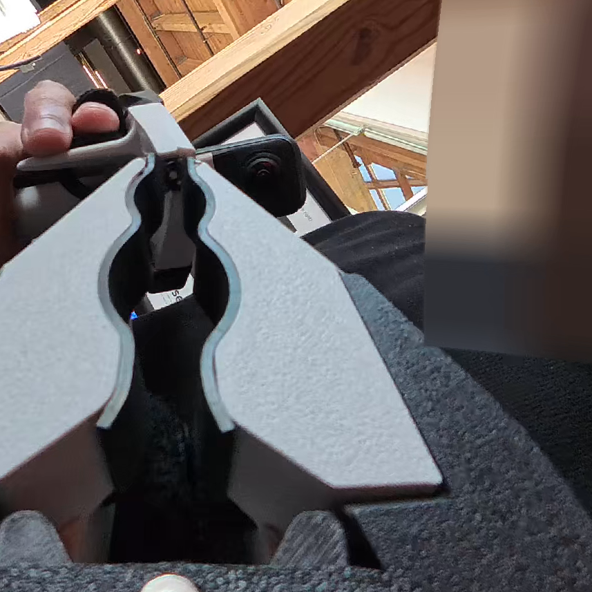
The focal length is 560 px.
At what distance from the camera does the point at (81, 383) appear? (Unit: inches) 2.9 inches
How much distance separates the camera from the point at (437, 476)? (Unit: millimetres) 73 millimetres
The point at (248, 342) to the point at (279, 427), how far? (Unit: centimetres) 1.5 centimetres
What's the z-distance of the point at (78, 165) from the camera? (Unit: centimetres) 18.0 centimetres
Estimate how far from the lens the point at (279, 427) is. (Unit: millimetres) 75 millimetres
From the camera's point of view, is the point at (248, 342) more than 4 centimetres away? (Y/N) Y
